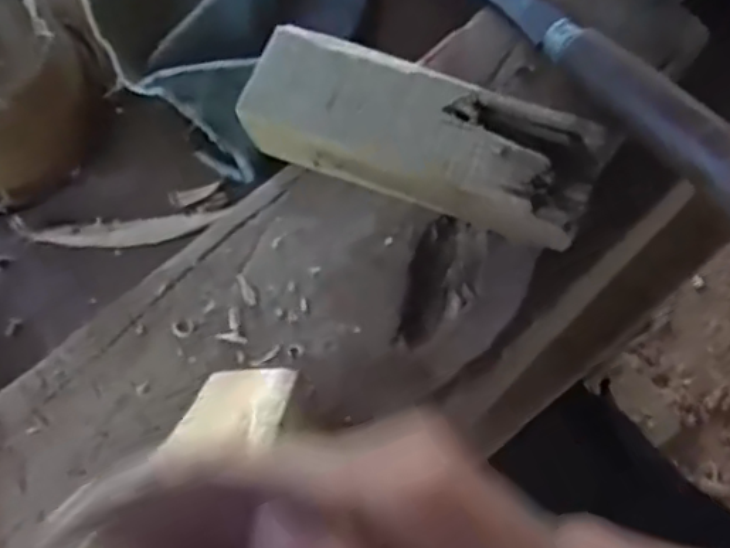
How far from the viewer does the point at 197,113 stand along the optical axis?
1.344ft

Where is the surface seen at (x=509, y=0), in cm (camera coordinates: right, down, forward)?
(7.3, -13.6, 39.6)

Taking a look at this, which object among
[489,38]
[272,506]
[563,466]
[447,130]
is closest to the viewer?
[272,506]

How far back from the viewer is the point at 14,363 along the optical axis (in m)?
0.40

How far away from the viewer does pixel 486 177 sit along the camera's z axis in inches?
13.12

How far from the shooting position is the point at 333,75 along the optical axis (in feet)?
1.17

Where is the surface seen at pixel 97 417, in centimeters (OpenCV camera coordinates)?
(-11.6, 6.3, 36.2)

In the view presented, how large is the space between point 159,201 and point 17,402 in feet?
0.39

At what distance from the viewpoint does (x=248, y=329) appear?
1.201ft

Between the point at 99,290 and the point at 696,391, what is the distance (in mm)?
895

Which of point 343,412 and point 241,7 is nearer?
point 343,412

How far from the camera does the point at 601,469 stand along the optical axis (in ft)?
1.73

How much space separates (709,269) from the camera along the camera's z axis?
1.13 metres

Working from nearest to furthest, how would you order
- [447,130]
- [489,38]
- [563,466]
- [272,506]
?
1. [272,506]
2. [447,130]
3. [489,38]
4. [563,466]

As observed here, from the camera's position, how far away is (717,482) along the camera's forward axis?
3.342 feet

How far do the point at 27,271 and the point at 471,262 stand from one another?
0.730 feet

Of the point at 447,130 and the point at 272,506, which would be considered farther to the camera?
the point at 447,130

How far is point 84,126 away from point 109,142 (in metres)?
0.01

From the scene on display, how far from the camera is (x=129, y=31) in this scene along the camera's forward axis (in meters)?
0.45

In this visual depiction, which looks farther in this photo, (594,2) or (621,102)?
(594,2)

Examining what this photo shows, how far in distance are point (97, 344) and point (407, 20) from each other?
229 mm

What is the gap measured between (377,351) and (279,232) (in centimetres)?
7.4

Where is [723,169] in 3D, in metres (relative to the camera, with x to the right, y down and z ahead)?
(0.145, -0.042, 0.313)
